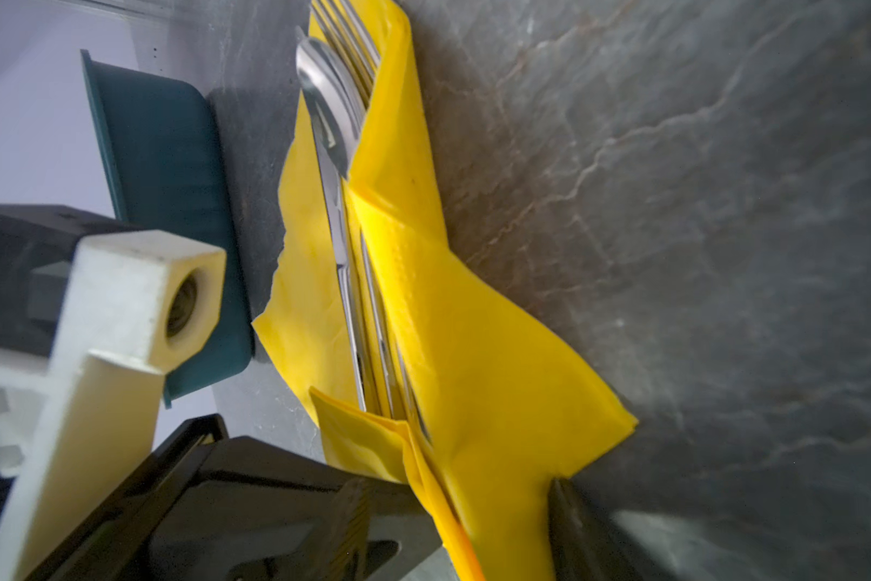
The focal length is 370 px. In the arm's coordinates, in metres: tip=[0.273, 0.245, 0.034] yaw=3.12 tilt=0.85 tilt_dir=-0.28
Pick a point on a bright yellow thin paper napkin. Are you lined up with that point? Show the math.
Bright yellow thin paper napkin: pixel (522, 413)
Where the gripper would land if lowered straight down: (506, 458)
Offset right in the image ≈ 0.011 m
Offset up in the image ≈ 0.023 m
Image right, in the arm's axes = (cos(yaw), sin(yaw)) = (cos(3.12), sin(3.12)) = (-1.000, 0.022)
Image up, in the arm's axes = (-sin(yaw), cos(yaw)) = (-0.022, -1.000)
Move = offset right * image right + offset up * image up = 0.011 * (-1.000, 0.022) + 0.023 * (-0.022, -1.000) = (-0.012, -0.023) m
New position = tip + move = (0.273, 0.245) + (-0.012, -0.023) = (0.261, 0.222) m
Length of the move = sqrt((-0.012)^2 + (-0.023)^2) = 0.026 m
Lined up (within 0.02 m)? 0.026 >= 0.02, so no
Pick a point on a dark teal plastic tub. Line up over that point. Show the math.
Dark teal plastic tub: pixel (151, 112)
Where the gripper would land if lowered straight down: (506, 458)
Offset right in the image ≈ -0.275 m
Offset up in the image ≈ 0.115 m
Image right, in the arm's axes = (cos(yaw), sin(yaw)) = (cos(3.12), sin(3.12)) = (-1.000, 0.022)
Image up, in the arm's axes = (-sin(yaw), cos(yaw)) = (-0.022, -1.000)
Move = offset right * image right + offset up * image up = -0.275 * (-1.000, 0.022) + 0.115 * (-0.022, -1.000) = (0.272, -0.121) m
New position = tip + move = (0.273, 0.245) + (0.272, -0.121) = (0.545, 0.124) m
Length of the move = sqrt(0.272^2 + (-0.121)^2) = 0.298 m
Already lined up (within 0.02 m)? 0.298 >= 0.02, so no
